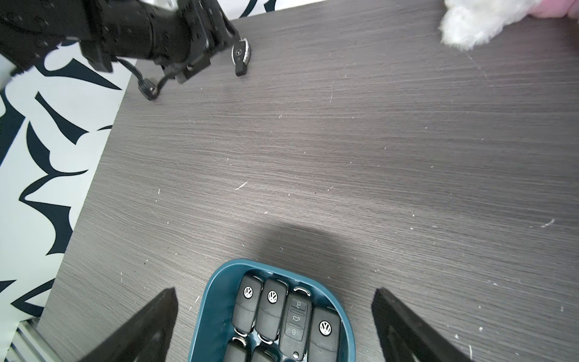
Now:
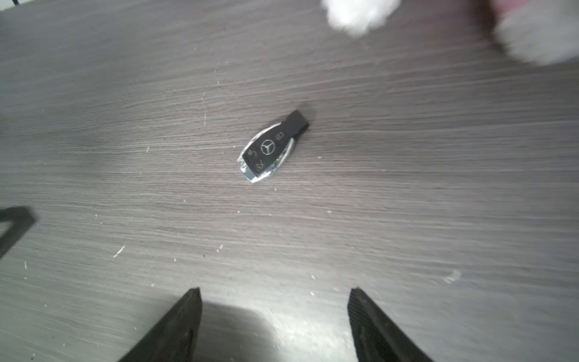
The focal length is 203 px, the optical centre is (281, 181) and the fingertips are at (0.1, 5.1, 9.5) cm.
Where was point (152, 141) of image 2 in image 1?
[285, 111]
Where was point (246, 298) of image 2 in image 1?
[349, 228]
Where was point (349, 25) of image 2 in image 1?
[458, 42]
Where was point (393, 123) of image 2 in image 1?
[492, 107]
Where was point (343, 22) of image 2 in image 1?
[454, 40]
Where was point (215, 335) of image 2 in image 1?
[316, 256]
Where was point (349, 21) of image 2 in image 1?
[459, 40]
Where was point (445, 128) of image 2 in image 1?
[539, 112]
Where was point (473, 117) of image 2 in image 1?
[565, 106]
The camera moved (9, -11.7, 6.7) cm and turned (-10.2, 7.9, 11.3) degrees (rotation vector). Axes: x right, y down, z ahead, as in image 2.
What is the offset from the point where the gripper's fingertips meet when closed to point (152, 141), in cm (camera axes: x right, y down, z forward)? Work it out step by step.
In image 1: (285, 111)
Lens distortion: small
Corrected for the turn = (285, 111) rotated by (10.2, -7.9, -11.3) degrees = (237, 70)
Parallax in x = 237 - 152 = 85 px
Pixels from centre = 237 - 281 = -44 px
Depth = (focal length * move right - pixels from centre * move ahead) / parallax = (203 * 9 - (-44) * 6.7) / 85 = (1827 - (-294.8)) / 85 = 2121.8 / 85 = 25.0 cm
Right of the camera ~ -15.9 cm
Down from the camera ~ -4.6 cm
From the fingertips = (right, down, depth) - fingertips = (-15.9, -4.6, 25.0) - (0.1, 5.1, 9.5) = (-16.0, -9.7, 15.5) cm
Would closing now pinch that exact spot? no
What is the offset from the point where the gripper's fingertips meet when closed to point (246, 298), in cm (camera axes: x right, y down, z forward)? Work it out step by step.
In image 1: (349, 228)
Lens distortion: small
Corrected for the turn = (349, 228) rotated by (10.2, -7.9, -11.3) degrees = (322, 180)
Parallax in y = 180 - 298 = -118 px
Pixels from centre = 180 - 181 = -1 px
Depth = (focal length * move down - pixels from centre * move ahead) / parallax = (203 * (-11.7) - (-1) * 6.7) / (-118) = (-2375.1 - (-6.7)) / (-118) = -2368.4 / (-118) = 20.1 cm
Right of the camera ~ -3.5 cm
Down from the camera ~ 10.8 cm
From the fingertips = (right, down, depth) - fingertips = (-3.5, 10.8, 20.1) - (0.1, 5.1, 9.5) = (-3.6, 5.7, 10.6) cm
Would closing now pinch that exact spot? no
